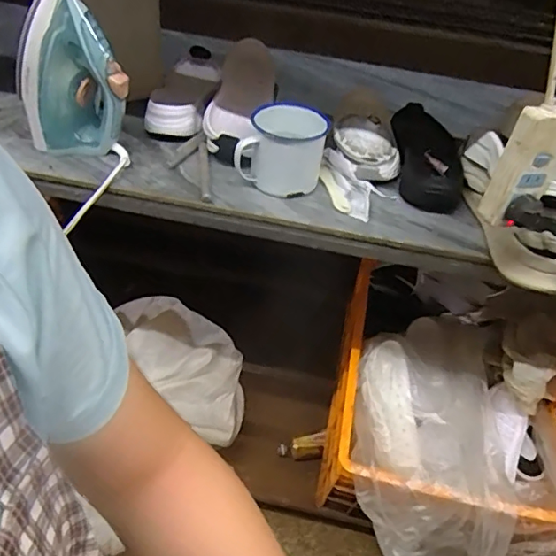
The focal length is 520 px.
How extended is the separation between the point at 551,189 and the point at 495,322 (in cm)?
71.2

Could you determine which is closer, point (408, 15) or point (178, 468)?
point (178, 468)

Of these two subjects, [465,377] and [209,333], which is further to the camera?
[209,333]

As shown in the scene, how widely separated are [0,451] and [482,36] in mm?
1999

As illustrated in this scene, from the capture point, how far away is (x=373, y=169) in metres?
0.76

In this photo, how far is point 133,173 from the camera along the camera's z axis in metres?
0.75

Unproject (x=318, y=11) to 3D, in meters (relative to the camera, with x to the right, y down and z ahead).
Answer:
(0.155, -1.025, 2.002)

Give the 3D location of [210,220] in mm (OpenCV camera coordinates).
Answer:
(-94, -81, 727)

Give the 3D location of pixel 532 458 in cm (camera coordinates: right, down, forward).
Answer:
(54.9, 38.8, 112.7)

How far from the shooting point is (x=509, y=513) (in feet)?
2.97

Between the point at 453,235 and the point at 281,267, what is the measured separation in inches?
32.93

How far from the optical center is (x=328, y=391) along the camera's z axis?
1501 millimetres

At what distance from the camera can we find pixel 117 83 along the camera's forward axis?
27.60 inches

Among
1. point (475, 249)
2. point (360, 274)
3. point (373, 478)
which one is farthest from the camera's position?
point (360, 274)

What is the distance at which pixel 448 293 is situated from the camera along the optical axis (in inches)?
52.76

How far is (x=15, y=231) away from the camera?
0.668ft

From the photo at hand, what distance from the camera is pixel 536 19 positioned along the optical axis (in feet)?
5.83

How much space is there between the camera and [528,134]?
0.52 metres

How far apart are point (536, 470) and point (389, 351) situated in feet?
1.30

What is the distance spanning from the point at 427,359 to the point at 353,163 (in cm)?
50.6

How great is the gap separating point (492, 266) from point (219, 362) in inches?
32.17

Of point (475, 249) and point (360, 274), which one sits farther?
point (360, 274)

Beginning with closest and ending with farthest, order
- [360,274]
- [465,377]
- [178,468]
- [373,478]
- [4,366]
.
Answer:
[4,366] → [178,468] → [373,478] → [465,377] → [360,274]
